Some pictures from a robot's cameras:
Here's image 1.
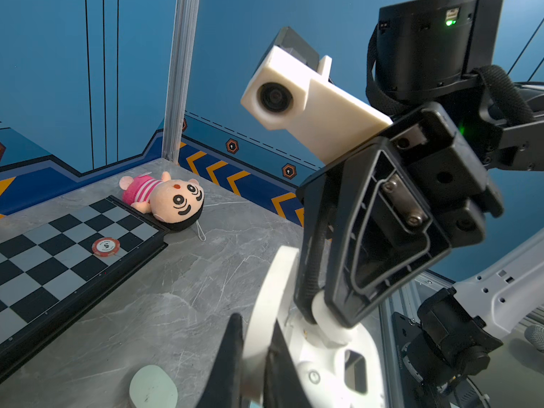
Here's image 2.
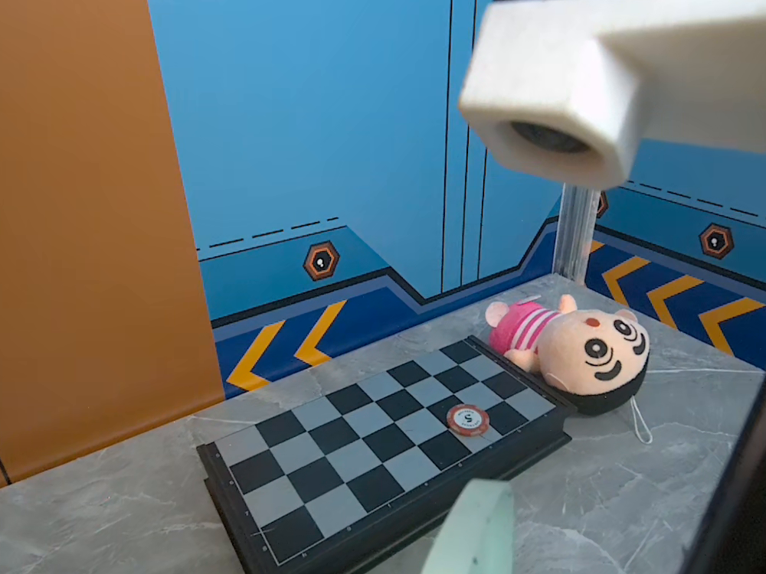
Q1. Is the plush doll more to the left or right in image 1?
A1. left

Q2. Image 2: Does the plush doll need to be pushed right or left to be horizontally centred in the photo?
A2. left

